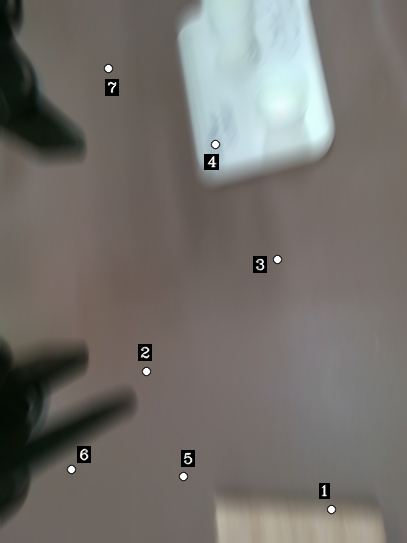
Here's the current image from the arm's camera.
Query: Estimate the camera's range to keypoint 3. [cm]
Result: 52.5
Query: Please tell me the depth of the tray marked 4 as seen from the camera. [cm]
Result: 56.6
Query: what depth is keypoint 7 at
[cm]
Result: 64.4
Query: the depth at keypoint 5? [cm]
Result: 54.2
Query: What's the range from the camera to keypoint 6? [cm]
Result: 60.2
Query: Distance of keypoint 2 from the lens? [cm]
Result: 57.4
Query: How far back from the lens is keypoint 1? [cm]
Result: 47.2
